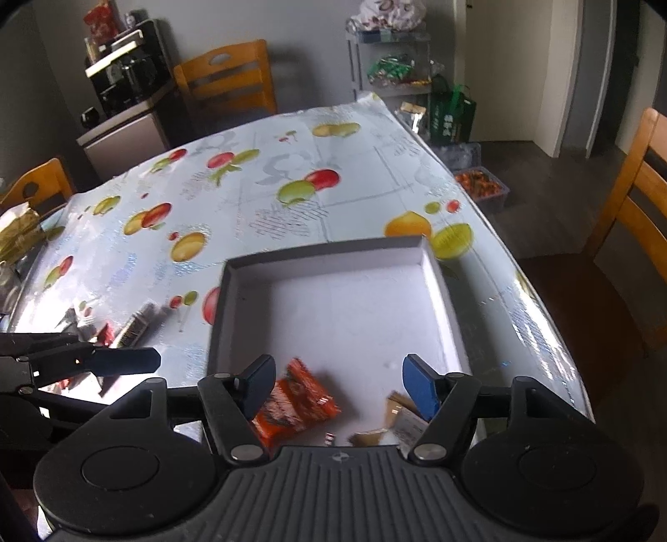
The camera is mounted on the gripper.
Compare the depth of pixel (565, 187) and pixel (175, 90); which is closer to the camera?
Answer:
Pixel (175, 90).
Along the viewing direction, how far away is pixel (156, 301), in inches?
Answer:
12.7 inches.
Along the viewing direction, how far away is pixel (332, 76), in inches?
Answer:
47.9 inches.
please estimate depth for pixel (285, 324)
(Unit: inches)
Answer:
10.9 inches.
If I'm looking through this camera, how far away is pixel (364, 327), in inches?
Answer:
10.5 inches.
